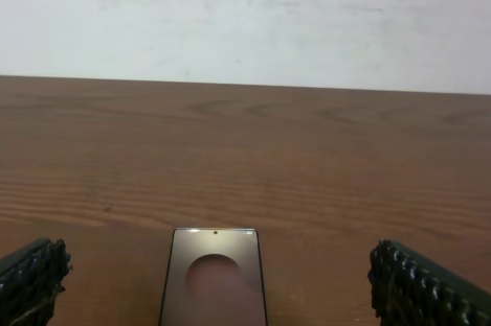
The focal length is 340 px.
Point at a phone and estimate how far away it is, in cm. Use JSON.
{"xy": [213, 293], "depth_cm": 26.6}
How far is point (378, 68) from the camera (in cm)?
59.3
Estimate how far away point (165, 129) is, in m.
0.47
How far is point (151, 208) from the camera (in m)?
0.34
